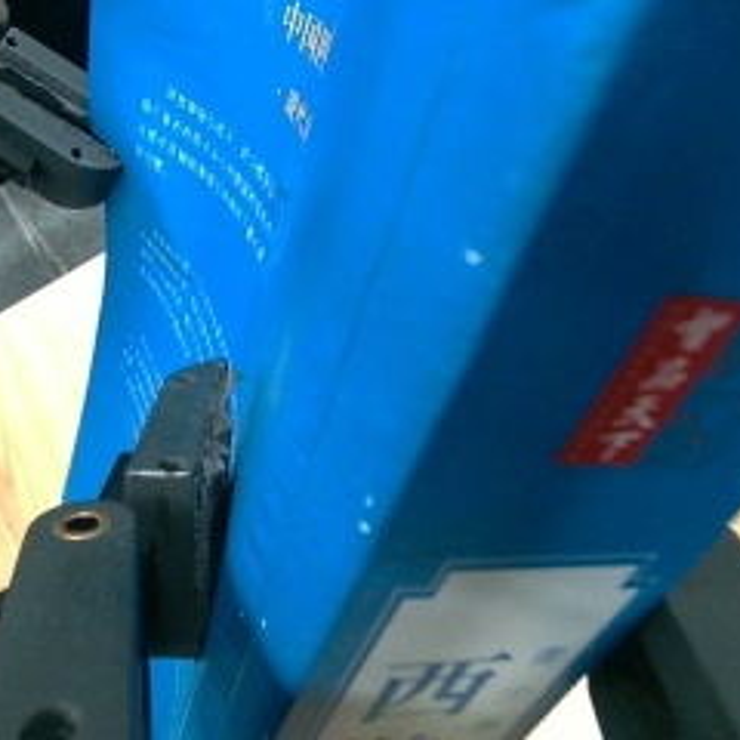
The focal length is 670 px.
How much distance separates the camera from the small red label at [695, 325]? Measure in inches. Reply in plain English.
Looking through the camera, the small red label at [695, 325] is about 1.6in away.

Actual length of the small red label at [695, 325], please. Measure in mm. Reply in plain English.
The span of the small red label at [695, 325] along its longest direction is 13mm.

